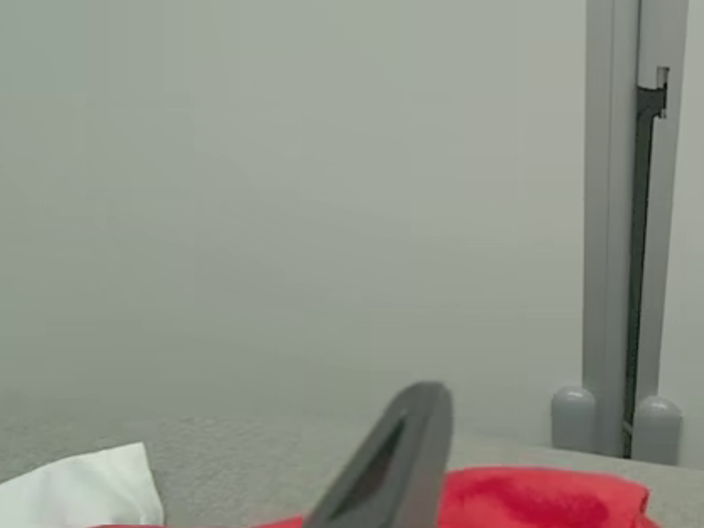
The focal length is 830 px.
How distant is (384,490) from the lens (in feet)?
0.29

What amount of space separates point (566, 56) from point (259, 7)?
22.6 cm

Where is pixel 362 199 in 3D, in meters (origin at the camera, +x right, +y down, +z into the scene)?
(0.010, -0.049, 0.676)

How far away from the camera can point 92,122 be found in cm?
76.7

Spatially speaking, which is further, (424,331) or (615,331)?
(424,331)

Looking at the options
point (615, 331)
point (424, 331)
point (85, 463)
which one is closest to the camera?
point (85, 463)

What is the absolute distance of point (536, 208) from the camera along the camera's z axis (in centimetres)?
61.2

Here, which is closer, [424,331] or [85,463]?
[85,463]

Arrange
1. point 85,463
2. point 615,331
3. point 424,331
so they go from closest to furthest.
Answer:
point 85,463 → point 615,331 → point 424,331

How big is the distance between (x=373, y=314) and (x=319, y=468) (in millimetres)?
330

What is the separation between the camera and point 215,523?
0.35 m

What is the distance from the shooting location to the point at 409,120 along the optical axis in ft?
2.08

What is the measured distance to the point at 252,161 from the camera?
710 mm

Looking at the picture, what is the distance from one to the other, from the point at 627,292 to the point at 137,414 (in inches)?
13.66

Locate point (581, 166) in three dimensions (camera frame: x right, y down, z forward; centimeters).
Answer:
(16.0, -7.3, 58.6)

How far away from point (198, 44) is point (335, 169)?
13.1 cm

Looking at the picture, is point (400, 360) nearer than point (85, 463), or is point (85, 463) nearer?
point (85, 463)

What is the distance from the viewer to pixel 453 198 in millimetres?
641

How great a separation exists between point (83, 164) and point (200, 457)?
1.434 ft

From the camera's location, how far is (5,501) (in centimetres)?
36.5

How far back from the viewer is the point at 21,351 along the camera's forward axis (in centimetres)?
91.3

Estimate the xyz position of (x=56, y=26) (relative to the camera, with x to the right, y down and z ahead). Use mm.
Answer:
(-213, -178, 748)

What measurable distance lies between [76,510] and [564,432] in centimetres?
40.9
